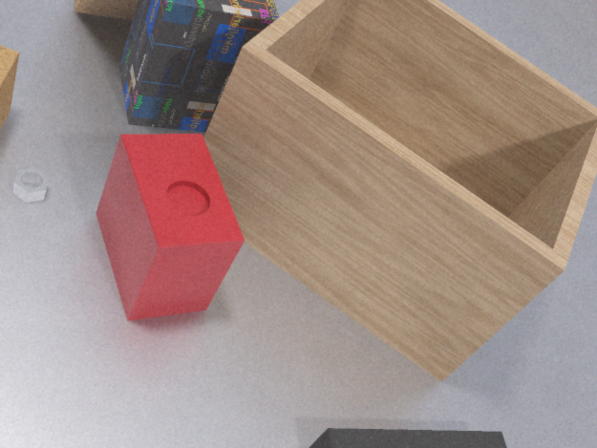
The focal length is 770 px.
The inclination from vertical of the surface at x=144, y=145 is 90°.
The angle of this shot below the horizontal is 45°.
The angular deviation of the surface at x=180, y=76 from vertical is 0°.
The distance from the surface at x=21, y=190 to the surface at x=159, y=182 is 87 millimeters.
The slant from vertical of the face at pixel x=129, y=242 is 0°.
